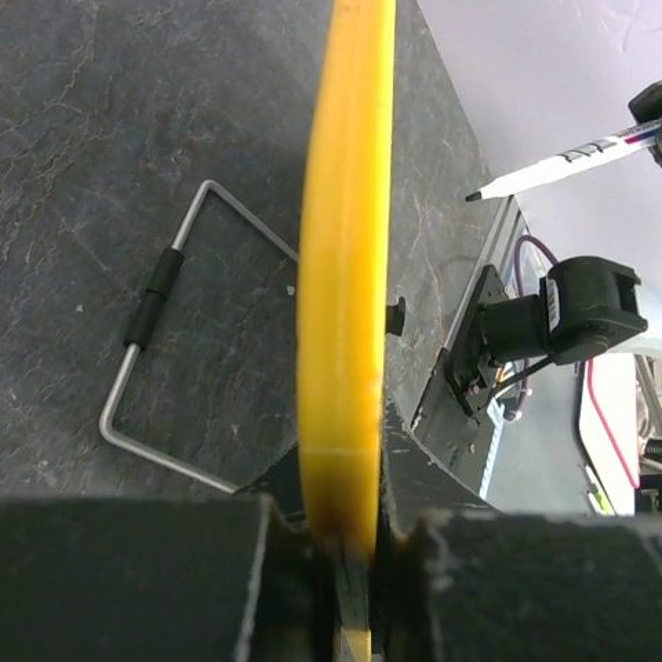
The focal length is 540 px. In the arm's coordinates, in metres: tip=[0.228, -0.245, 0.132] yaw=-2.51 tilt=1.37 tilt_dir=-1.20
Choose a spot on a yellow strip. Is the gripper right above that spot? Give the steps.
Yellow strip: pixel (344, 235)
Where the gripper would land: (112, 451)
Gap right in the picture ≈ -0.077 m, after correcting for the viewing angle (in raw pixels, the point is right of the landing spot)
Gap up in the picture ≈ -0.007 m, after correcting for the viewing angle (in raw pixels, the point is above the landing spot)
Picture right, in the arm's axes = (cos(yaw), sin(yaw)) = (cos(-2.51), sin(-2.51)) = (-0.807, -0.590)
Picture up, in the arm's axes = (-sin(yaw), cos(yaw)) = (0.590, -0.807)
Move = gap right · picture right + gap up · picture up = -0.077 · (-0.807, -0.590) + (-0.007) · (0.590, -0.807) = (0.058, 0.051) m
Goal = tip + move = (0.228, -0.245) + (0.058, 0.051) = (0.286, -0.194) m
Length of the move = √(0.058² + 0.051²) = 0.077 m
Lined up (within 0.02 m)? 0.077 ≥ 0.02, so no
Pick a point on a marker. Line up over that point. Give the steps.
Marker: pixel (604, 151)
Where the gripper would land: (112, 451)
Gap right in the picture ≈ 0.092 m
Gap up in the picture ≈ 0.115 m
Picture right, in the arm's axes = (cos(yaw), sin(yaw)) = (cos(-2.51), sin(-2.51)) = (-0.807, -0.590)
Picture up, in the arm's axes = (-sin(yaw), cos(yaw)) = (0.590, -0.807)
Move = gap right · picture right + gap up · picture up = 0.092 · (-0.807, -0.590) + 0.115 · (0.590, -0.807) = (-0.006, -0.147) m
Goal = tip + move = (0.228, -0.245) + (-0.006, -0.147) = (0.222, -0.392) m
Length of the move = √((-0.006)² + (-0.147)²) = 0.147 m
Already lined up (within 0.02 m)? 0.147 ≥ 0.02, so no
